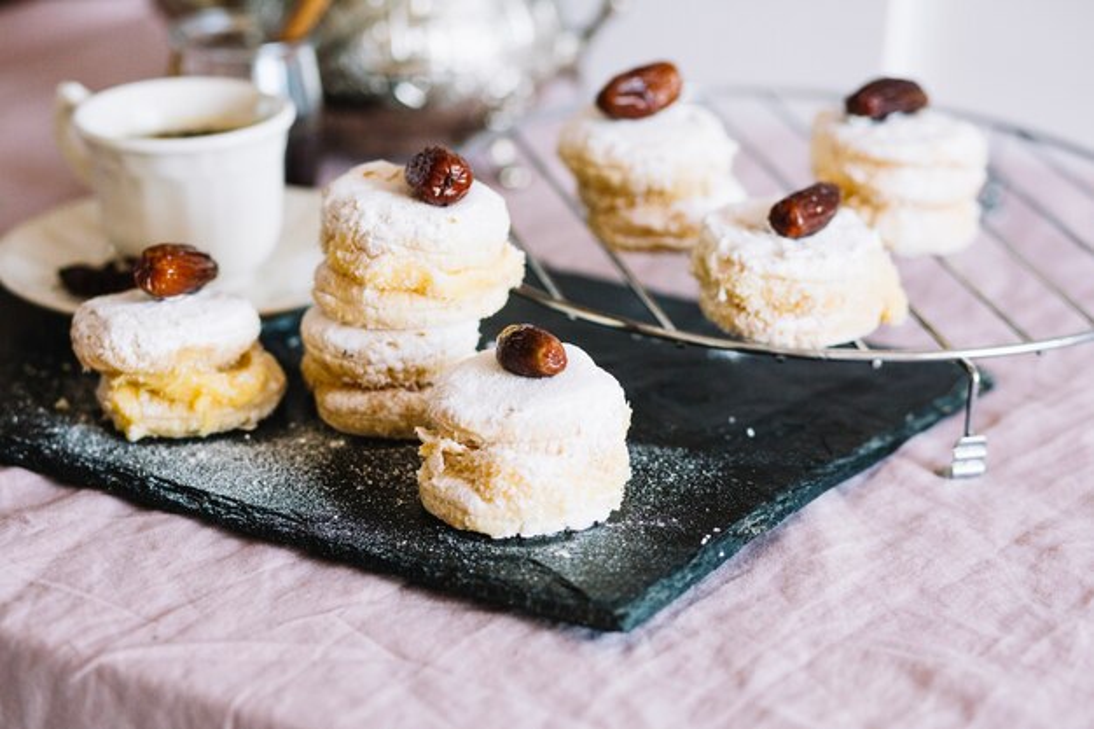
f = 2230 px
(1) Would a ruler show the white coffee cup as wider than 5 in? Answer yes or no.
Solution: no
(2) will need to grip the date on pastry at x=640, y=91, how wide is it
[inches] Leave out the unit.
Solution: 0.7
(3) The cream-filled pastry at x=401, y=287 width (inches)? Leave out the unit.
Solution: 2.2
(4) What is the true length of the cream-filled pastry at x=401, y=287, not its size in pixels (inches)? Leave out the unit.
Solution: 3.7
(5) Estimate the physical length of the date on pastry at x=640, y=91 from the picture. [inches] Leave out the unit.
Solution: 1.2
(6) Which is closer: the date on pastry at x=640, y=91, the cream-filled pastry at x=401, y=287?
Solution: cream-filled pastry
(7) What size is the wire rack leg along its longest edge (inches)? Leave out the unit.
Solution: 1.5
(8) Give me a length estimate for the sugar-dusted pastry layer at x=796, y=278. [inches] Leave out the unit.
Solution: 2.8
